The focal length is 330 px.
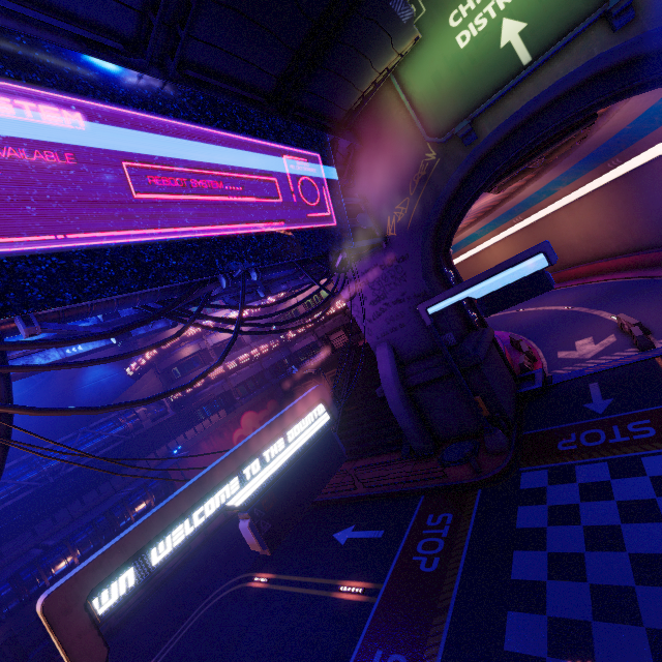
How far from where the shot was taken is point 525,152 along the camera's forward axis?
1641 cm

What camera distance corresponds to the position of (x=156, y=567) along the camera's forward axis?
13.7 ft

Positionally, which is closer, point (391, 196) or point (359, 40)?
point (359, 40)

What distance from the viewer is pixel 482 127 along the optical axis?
520 inches

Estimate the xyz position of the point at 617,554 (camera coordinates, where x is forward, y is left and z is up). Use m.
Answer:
(8.27, -7.15, -5.60)

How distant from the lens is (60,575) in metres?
20.7

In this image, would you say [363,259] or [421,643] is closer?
[421,643]

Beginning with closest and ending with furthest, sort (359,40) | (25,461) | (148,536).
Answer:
(148,536) < (359,40) < (25,461)

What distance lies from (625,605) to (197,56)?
15.9m

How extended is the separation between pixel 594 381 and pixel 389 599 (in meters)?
13.6

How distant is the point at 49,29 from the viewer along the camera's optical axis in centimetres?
593

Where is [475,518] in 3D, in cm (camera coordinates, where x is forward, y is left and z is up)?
(1182, -515, -670)

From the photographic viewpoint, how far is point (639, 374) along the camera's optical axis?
14594 mm

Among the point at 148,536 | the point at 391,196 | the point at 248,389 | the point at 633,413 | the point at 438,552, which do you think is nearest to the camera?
the point at 148,536

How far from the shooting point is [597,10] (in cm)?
1017

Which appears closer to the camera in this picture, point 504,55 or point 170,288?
point 170,288

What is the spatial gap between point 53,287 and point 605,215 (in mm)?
38659

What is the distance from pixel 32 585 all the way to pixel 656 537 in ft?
95.2

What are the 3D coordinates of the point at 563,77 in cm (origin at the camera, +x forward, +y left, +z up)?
(1156, -811, 887)

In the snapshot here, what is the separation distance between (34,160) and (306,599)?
15.2 metres

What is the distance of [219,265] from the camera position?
8.04m

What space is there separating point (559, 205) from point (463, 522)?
35.3 metres

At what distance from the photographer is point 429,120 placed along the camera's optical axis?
13.5m
